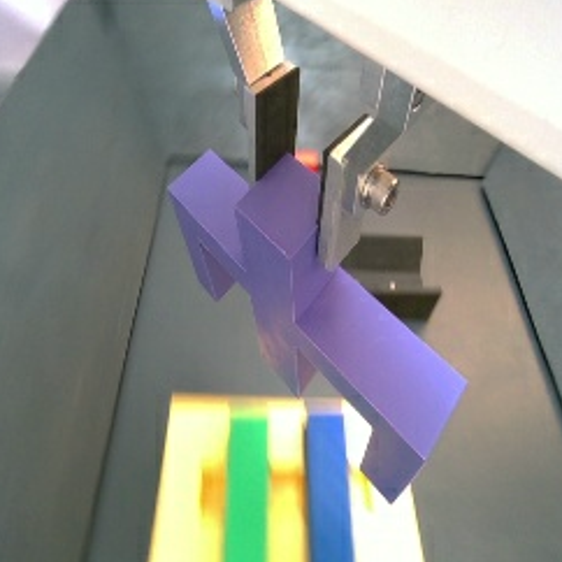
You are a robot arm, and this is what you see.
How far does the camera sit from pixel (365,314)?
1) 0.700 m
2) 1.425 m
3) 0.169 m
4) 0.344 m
3
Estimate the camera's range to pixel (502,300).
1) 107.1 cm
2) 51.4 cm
2
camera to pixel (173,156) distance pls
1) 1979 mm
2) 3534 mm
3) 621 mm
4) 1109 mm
3
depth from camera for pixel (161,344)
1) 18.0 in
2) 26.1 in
1
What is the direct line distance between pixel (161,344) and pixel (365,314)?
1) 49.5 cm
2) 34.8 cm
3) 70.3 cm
2
